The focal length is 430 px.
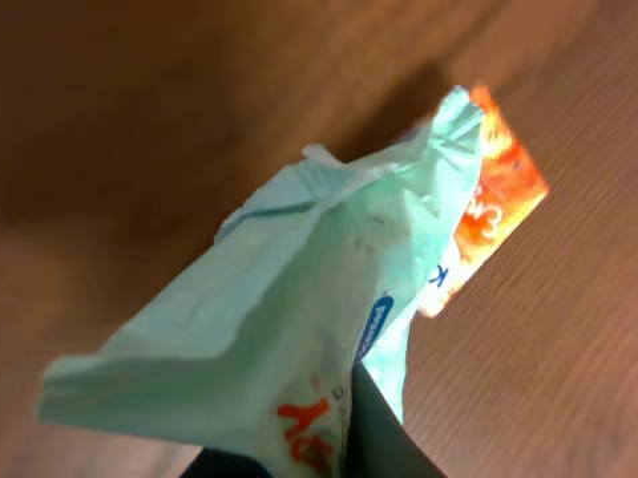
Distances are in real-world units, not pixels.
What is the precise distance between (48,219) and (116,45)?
0.208 ft

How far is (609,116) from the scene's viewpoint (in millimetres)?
234

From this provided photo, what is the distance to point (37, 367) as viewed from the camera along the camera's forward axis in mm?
138

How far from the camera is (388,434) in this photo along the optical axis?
0.202 ft

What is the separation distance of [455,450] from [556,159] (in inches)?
5.92

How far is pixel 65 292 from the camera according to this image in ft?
0.460

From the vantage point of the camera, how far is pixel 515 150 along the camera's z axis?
172 millimetres

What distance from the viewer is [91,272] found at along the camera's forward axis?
14.3 centimetres

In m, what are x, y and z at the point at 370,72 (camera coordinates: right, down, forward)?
(0.021, -0.069, 0.180)

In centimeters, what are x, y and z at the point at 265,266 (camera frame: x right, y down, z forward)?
(-1.0, 0.5, 7.6)

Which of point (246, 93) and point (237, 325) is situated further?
point (246, 93)

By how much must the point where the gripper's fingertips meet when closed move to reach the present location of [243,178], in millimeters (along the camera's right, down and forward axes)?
(-23, -57, 67)

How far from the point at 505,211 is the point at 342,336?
0.120 m

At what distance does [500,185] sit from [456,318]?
66 millimetres

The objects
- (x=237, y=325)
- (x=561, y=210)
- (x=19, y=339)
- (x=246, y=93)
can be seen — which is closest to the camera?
(x=237, y=325)

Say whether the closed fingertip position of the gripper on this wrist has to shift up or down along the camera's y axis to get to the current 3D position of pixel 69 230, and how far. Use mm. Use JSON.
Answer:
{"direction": "up", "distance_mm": 37}

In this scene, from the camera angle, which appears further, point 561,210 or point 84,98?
point 561,210

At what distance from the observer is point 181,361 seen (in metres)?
0.062

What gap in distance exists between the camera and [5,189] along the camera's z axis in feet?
0.433

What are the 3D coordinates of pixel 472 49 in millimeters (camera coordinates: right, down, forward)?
(70, -86, 199)

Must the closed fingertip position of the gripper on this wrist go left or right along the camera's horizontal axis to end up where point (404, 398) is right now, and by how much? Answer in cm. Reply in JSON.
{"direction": "right", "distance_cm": 4.3}

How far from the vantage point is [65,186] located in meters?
0.139

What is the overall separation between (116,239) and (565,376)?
227 millimetres

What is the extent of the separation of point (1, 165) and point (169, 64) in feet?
0.211

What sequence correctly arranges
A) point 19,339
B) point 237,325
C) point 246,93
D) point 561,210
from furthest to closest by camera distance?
point 561,210 → point 246,93 → point 19,339 → point 237,325

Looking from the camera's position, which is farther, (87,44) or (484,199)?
(484,199)

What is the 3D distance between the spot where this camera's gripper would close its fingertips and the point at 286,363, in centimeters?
3.1
